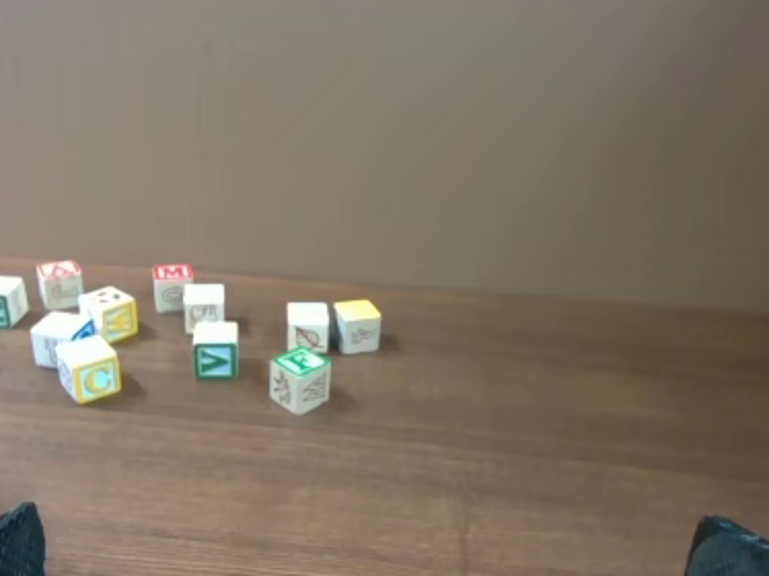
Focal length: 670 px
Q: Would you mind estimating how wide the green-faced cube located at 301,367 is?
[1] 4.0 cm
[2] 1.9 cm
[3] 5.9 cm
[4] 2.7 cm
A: 1
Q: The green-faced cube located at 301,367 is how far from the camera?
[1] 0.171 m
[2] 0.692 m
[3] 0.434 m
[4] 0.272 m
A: 3
